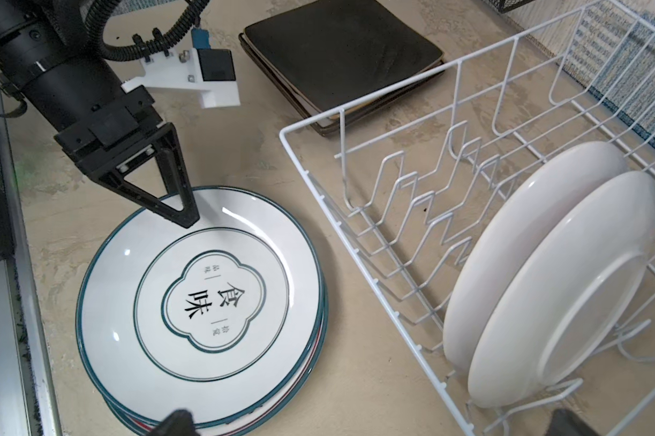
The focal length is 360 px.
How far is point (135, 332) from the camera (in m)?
0.321
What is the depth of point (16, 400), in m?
0.302
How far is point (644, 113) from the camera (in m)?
0.510
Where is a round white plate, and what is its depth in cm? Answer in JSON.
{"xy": [589, 163], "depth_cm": 22.6}
